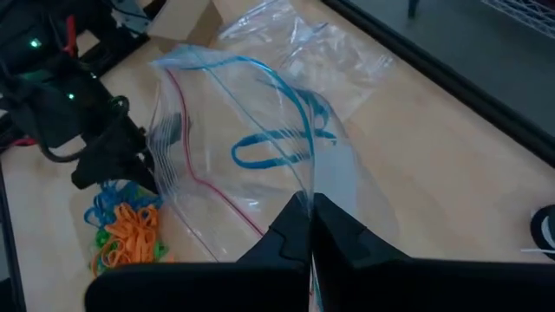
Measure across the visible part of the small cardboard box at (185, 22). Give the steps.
True size ≈ 13.9 cm
Edges: (149, 28), (221, 18)
Size in the image = √((221 − 149)² + (28 − 18)²) = 73 px
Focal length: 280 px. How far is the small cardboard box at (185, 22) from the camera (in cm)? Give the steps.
Depth = focal length × true size / size in the image = 280 × 13.9 / 73 = 53.3 cm
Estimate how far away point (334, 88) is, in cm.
44.4
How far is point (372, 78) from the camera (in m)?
0.434
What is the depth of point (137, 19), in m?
0.598
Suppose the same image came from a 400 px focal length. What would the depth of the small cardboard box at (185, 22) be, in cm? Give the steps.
Depth = focal length × true size / size in the image = 400 × 13.9 / 73 = 76.2 cm
